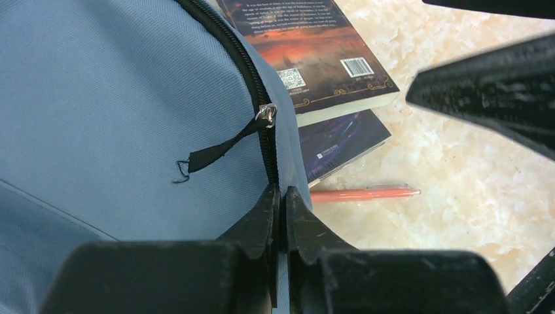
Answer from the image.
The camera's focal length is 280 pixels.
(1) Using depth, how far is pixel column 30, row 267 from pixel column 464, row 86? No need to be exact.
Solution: About 27 cm apart.
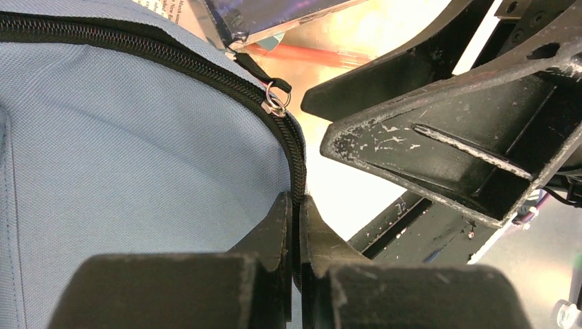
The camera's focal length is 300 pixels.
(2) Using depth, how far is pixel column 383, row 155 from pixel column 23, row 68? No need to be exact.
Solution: About 17 cm apart.
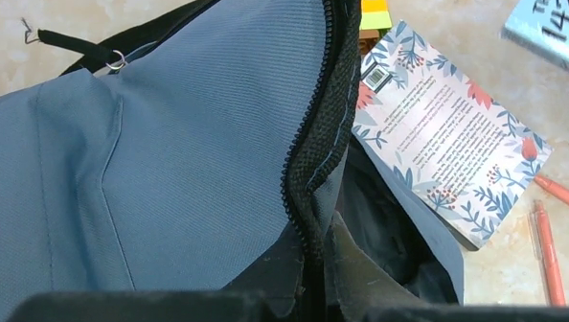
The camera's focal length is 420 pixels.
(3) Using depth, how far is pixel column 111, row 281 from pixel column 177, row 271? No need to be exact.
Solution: About 5 cm apart.
